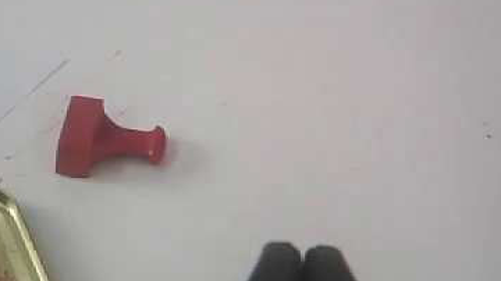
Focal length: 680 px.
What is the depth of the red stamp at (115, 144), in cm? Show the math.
Real size ≈ 5.4 cm
Opposite edges: (61, 133), (164, 154)
Size in pixels = √((164 - 61)² + (154 - 133)²) = 105 px
Distance from the camera = focal length · real size / size in pixels = 680 · 5.4 / 105 = 35.0 cm
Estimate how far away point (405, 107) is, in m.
0.437
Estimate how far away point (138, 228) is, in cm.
33.6
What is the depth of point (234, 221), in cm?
34.6
